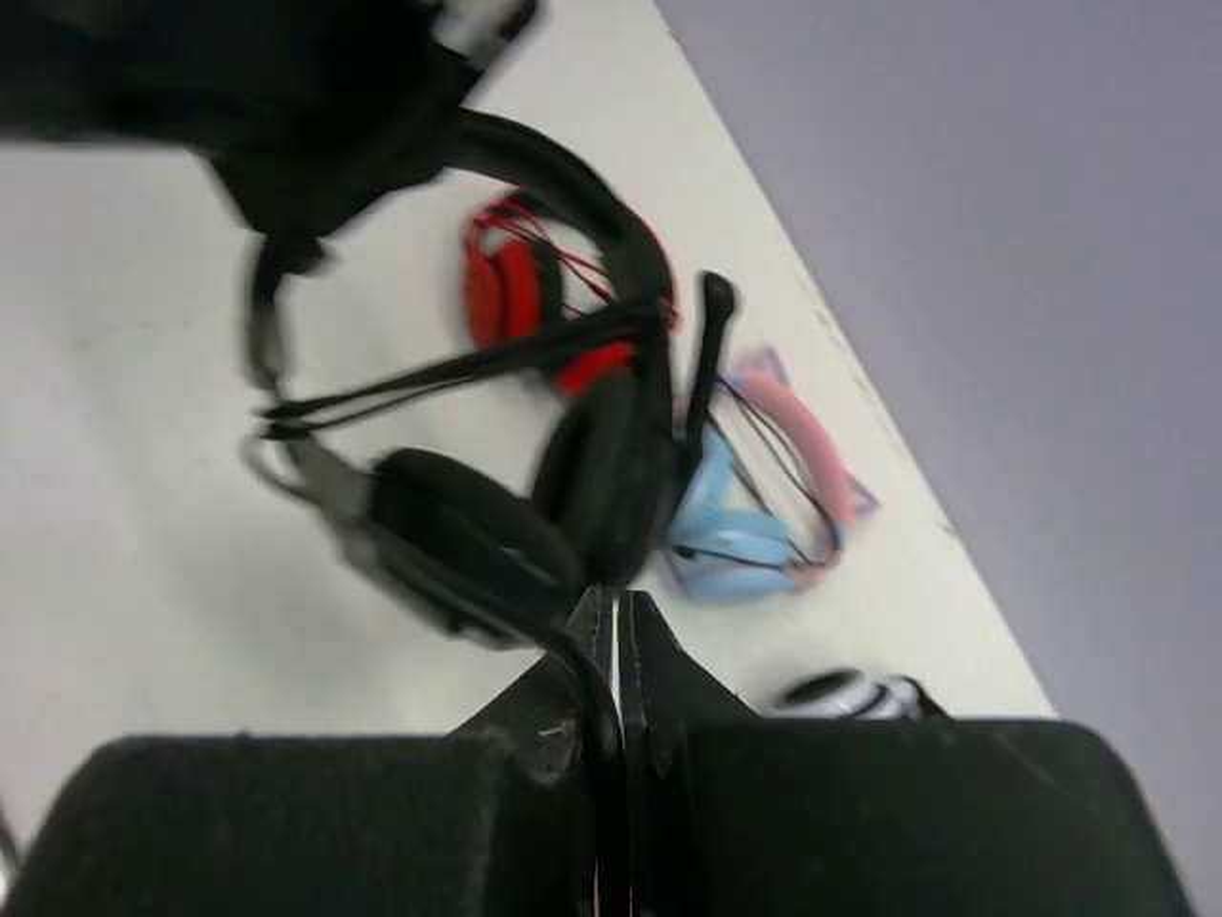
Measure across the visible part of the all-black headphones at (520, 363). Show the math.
True span ≈ 16.2 cm
Edges: (308, 499), (667, 269)
Apparent span = √((667 − 308)² + (499 − 269)²) = 426 px
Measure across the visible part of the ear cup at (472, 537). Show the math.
True span ≈ 3.3 cm
Edges: (453, 570), (503, 487)
Apparent span = √((503 − 453)² + (570 − 487)²) = 97 px
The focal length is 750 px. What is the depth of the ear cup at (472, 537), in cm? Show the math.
Depth = focal length × true span / apparent span = 750 × 3.3 / 97 = 25.5 cm
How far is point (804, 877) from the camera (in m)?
0.030
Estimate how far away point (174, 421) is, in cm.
45.2
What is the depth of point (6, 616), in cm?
38.9
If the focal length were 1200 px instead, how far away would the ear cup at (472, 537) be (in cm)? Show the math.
Depth = focal length × true span / apparent span = 1200 × 3.3 / 97 = 40.8 cm
